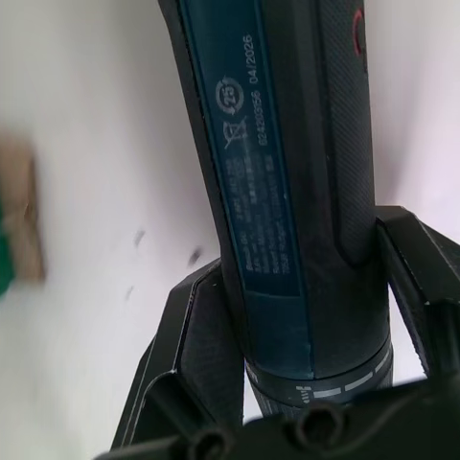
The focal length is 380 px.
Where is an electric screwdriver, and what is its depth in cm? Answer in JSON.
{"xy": [274, 69], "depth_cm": 6.1}
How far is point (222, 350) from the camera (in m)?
0.081
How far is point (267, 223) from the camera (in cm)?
7.0
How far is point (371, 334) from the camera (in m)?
0.084
